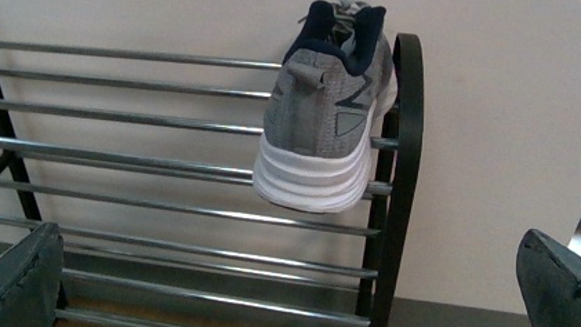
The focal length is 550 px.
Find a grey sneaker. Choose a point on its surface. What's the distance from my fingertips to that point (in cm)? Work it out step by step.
Where the fingertips would meet: pixel (289, 243), depth ≈ 10.0 cm
Grey sneaker: pixel (336, 84), depth ≈ 33.5 cm
Ahead = object depth - fingertip depth = 33.5 - 10.0 = 23.5 cm
Right of the fingertips ≈ 4.7 cm
Down from the fingertips ≈ -4.4 cm
Distance = √(ahead² + right² + down²) = √(23.5² + 4.7² + (-4.4)²) = 24.4 cm
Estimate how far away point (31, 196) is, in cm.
77.6
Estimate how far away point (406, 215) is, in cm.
43.3
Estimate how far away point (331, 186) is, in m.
0.36
